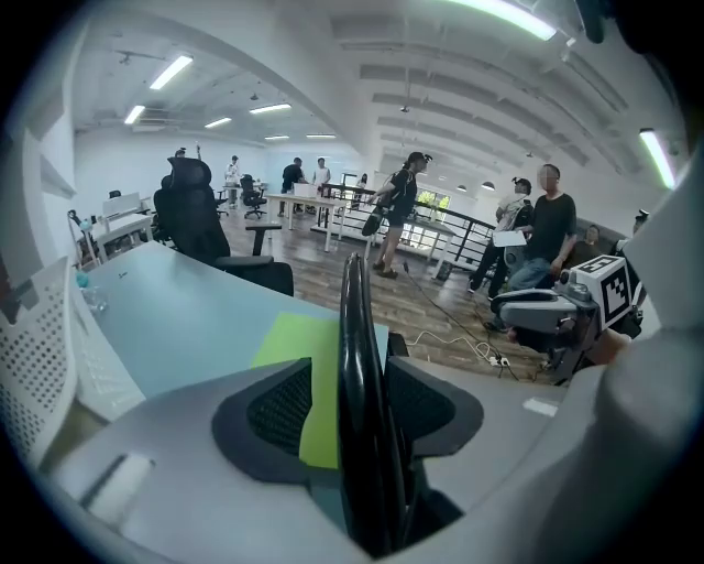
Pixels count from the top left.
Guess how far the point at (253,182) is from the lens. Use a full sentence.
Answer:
The camera sees the point at (253,182) at a depth of 368.9 centimeters.
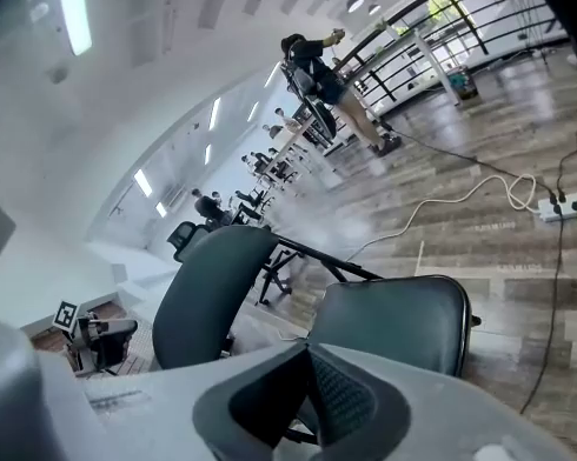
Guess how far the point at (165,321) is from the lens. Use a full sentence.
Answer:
The camera sees the point at (165,321) at a depth of 34.7 centimeters.
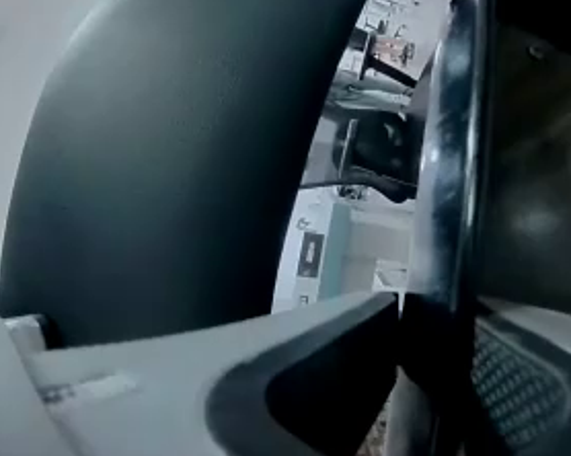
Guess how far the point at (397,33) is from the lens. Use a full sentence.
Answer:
The camera sees the point at (397,33) at a depth of 396.6 centimeters.
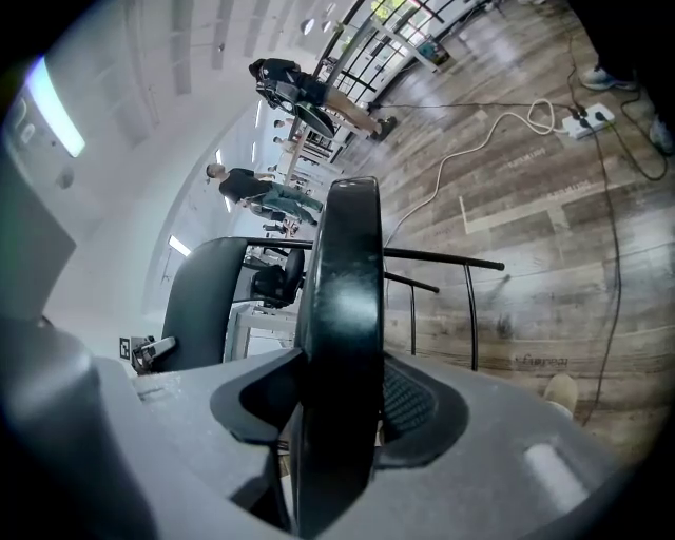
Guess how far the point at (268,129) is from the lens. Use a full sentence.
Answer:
The camera sees the point at (268,129) at a depth of 370.4 centimeters.
